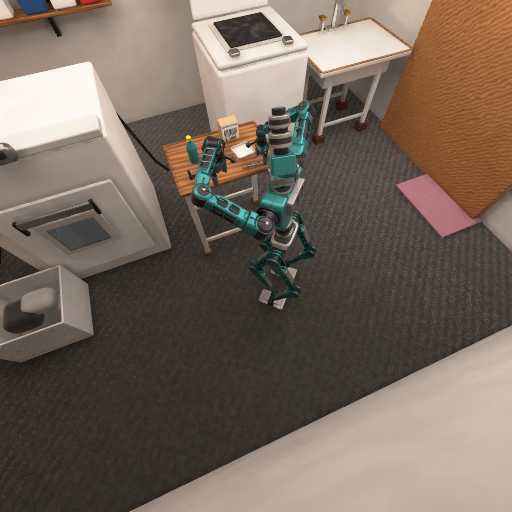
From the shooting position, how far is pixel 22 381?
6.681 ft

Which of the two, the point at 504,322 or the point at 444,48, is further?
the point at 444,48

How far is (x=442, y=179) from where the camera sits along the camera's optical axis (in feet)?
8.937

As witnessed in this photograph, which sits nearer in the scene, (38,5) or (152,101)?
(38,5)

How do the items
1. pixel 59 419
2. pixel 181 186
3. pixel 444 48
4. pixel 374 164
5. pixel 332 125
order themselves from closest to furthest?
pixel 181 186
pixel 59 419
pixel 444 48
pixel 374 164
pixel 332 125

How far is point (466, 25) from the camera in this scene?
2081mm

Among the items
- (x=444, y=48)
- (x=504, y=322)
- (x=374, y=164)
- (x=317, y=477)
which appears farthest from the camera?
(x=374, y=164)

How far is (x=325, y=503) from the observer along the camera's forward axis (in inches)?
22.76

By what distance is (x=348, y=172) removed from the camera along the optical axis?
2.952 m

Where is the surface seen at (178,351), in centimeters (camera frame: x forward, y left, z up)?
(210.8, 59.8, -73.7)

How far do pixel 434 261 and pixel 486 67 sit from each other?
1517 mm

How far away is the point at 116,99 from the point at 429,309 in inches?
154.12

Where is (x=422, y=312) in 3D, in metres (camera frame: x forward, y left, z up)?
(2.200, -1.341, -0.455)

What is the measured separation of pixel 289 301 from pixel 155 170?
6.831 ft

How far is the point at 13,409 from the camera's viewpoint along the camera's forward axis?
1.949 meters

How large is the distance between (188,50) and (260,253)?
2.487 meters

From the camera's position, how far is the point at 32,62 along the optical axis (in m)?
2.659

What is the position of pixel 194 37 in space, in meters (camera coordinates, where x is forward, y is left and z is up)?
(2.378, 0.535, 1.901)

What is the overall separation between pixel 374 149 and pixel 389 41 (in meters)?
0.976

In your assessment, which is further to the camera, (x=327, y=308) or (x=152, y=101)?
(x=152, y=101)

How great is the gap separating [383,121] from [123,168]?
9.621 feet

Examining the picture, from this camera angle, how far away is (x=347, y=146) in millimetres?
3146

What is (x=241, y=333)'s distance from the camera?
216.1 centimetres
